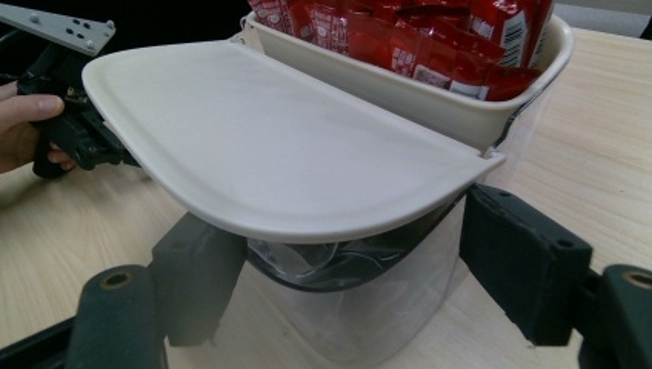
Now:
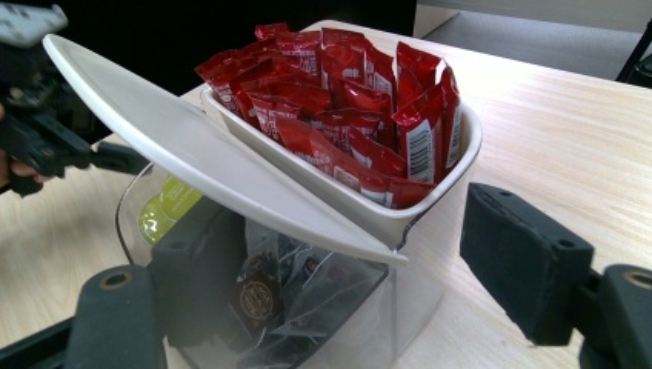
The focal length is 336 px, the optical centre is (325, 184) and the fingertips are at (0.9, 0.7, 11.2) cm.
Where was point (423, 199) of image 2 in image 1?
[524, 91]
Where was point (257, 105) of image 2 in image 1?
[319, 11]
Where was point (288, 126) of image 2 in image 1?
[359, 30]
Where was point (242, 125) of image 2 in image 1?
[299, 43]
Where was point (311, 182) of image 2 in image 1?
[385, 94]
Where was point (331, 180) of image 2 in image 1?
[413, 81]
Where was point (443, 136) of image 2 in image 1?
[531, 37]
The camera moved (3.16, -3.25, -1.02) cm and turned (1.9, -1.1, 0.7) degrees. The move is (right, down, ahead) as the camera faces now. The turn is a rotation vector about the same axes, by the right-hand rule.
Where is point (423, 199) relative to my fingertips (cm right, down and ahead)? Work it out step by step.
Same point in image 1: (524, 91)
Lens distortion: small
Without the rotation = (524, 91) rotated by (-1.9, 1.1, -0.7) degrees = (530, 99)
Shift in x = 530 - 423 = 107 px
Pixels from centre = 530 - 325 = 205 px
Depth = (focal length * move right - pixels from centre * move ahead) / shift = (336 * 3.16 - 205 * (-1.02)) / 107 = (1061.76 - (-209.1)) / 107 = 1270.86 / 107 = 11.9 cm
Right of the camera = (x - centre x) * depth / focal length = (423 - 325) * 11.9 / 336 = 3.5 cm
Down from the camera = (y - centre y) * depth / focal length = (199 - 184) * 11.9 / 336 = 0.5 cm
From the fingertips = (right, down, depth) - fingertips = (3.5, 0.5, 11.9) - (0.9, 0.7, 11.2) = (2.6, -0.2, 0.7) cm
Between the fingers? maybe
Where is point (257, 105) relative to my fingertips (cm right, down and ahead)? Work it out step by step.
Same point in image 1: (319, 11)
Lens distortion: small
Without the rotation = (319, 11) rotated by (-1.9, 1.1, -0.7) degrees = (323, 25)
Shift in y = 25 - 105 = -80 px
Pixels from centre = 25 - 184 = -159 px
Depth = (focal length * move down - pixels from centre * move ahead) / shift = (336 * (-3.25) - (-159) * (-1.02)) / (-80) = (-1092 - 162.18) / (-80) = -1254.18 / (-80) = 15.7 cm
Right of the camera = (x - centre x) * depth / focal length = (257 - 325) * 15.7 / 336 = -3.2 cm
Down from the camera = (y - centre y) * depth / focal length = (105 - 184) * 15.7 / 336 = -3.7 cm
From the fingertips = (right, down, depth) - fingertips = (-3.2, -3.7, 15.7) - (0.9, 0.7, 11.2) = (-4.1, -4.4, 4.5) cm
Between the fingers? no
